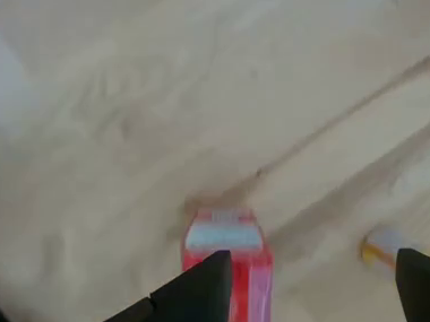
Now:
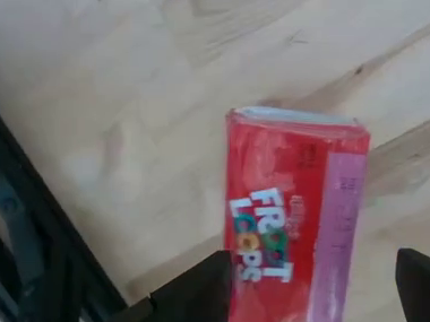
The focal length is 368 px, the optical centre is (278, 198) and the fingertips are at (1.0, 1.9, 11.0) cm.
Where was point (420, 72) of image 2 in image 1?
[302, 171]
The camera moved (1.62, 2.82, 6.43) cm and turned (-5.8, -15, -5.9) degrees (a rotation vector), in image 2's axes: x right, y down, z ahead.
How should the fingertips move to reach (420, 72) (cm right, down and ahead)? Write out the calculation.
In image 1: (302, 171)
Lens distortion: small
Corrected for the turn = (302, 171) rotated by (5.8, 15, 5.9) degrees = (409, 138)
Parallax in y = 138 − 72 = 66 px
Pixels from centre = 138 − 198 = -60 px
Depth = (focal length × move down − pixels from centre × move ahead) / parallax = (368 × 2.82 − (-60) × 6.43) / 66 = (1037.76 − (-385.8)) / 66 = 1423.56 / 66 = 21.6 cm
Right of the camera = (x − centre x) × depth / focal length = (420 − 278) × 21.6 / 368 = 8.3 cm
Down from the camera = (y − centre y) × depth / focal length = (72 − 198) × 21.6 / 368 = -7.4 cm
Offset = (right, down, depth) − fingertips = (8.3, -7.4, 21.6) − (1.0, 1.9, 11.0) = (7.3, -9.3, 10.6) cm
Between the fingers? no
